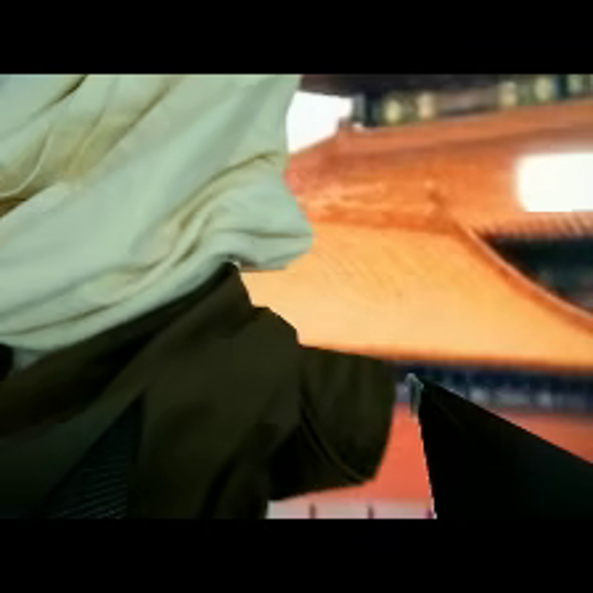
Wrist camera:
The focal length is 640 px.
[INFO] sensor-to-pixel [329, 112] distance: 329 millimetres.
